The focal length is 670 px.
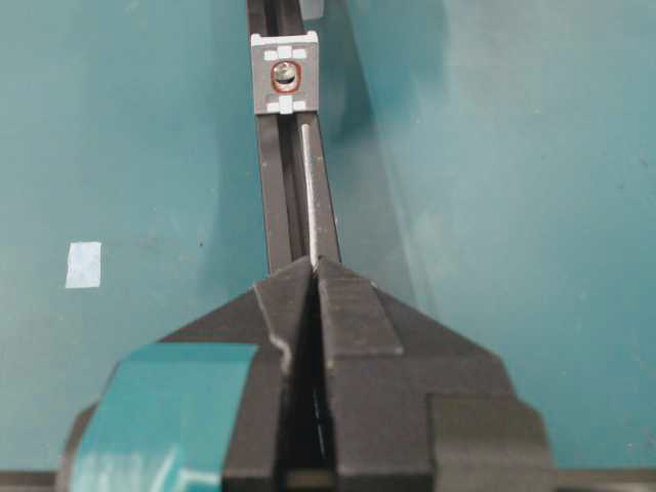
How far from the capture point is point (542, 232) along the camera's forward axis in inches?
9.11

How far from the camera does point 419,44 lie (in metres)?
0.280

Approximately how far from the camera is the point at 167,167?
0.770 ft

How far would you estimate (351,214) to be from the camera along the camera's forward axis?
23.1 centimetres

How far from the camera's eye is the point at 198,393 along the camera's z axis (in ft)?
0.231

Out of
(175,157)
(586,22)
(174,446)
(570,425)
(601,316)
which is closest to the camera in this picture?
(174,446)

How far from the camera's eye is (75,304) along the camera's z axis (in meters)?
0.205

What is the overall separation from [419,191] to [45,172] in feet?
0.429

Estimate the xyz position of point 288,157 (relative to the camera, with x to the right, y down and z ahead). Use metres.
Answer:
(-0.011, -0.029, 0.200)

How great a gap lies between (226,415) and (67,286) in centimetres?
15.7

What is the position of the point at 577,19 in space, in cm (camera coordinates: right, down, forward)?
(11.2, -10.4, 29.5)

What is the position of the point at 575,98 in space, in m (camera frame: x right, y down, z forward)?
(0.101, -0.063, 0.268)

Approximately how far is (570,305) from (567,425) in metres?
0.041

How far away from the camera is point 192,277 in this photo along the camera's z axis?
212 mm

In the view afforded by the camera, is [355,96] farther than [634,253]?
Yes

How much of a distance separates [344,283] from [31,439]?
111 millimetres

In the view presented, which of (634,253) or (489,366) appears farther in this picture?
(634,253)

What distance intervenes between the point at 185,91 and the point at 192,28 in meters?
0.036

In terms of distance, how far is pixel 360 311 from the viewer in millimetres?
103

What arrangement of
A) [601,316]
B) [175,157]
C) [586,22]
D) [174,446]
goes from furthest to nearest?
[586,22] > [175,157] > [601,316] > [174,446]

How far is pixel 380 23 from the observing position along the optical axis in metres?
0.285

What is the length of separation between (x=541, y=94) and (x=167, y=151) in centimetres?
14.9

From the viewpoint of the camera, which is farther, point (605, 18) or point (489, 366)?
point (605, 18)
